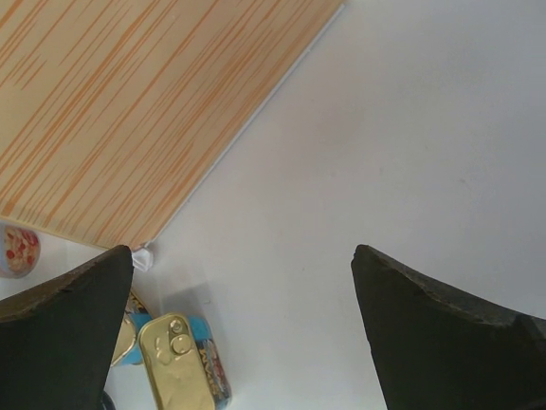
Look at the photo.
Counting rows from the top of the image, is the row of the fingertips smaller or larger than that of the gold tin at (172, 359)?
smaller
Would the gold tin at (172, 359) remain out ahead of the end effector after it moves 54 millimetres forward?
no
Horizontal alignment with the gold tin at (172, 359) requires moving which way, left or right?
left
